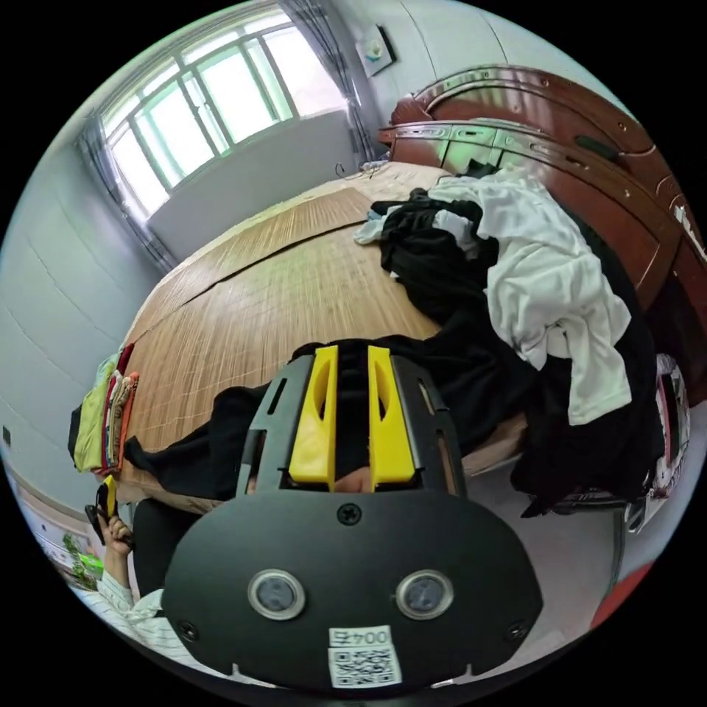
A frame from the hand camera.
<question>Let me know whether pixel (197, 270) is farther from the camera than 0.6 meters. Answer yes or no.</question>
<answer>yes</answer>
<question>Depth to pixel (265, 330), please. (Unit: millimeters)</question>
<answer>546 millimeters</answer>
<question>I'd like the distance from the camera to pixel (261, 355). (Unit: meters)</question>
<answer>0.500 meters</answer>
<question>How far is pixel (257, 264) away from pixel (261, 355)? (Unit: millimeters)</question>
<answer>524 millimeters</answer>
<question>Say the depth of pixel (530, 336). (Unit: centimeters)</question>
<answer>26.1 centimeters</answer>
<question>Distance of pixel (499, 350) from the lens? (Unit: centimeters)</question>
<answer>30.4 centimeters</answer>
